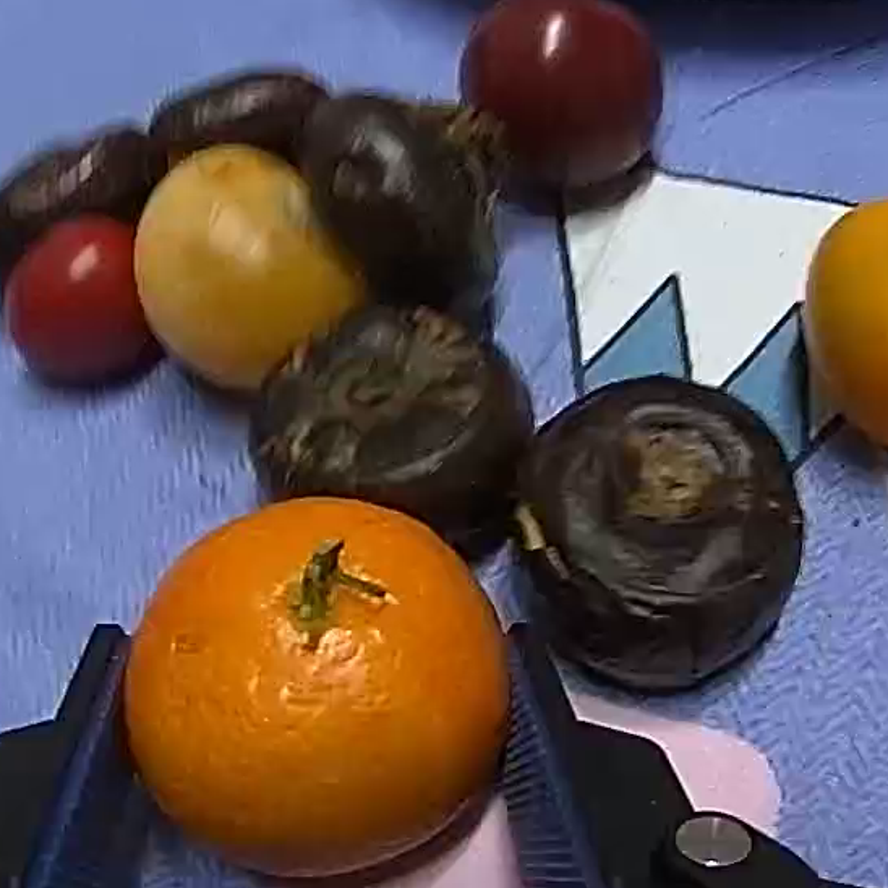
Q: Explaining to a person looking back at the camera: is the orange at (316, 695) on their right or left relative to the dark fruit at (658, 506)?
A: right
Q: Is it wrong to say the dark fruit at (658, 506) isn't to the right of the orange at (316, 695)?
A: yes
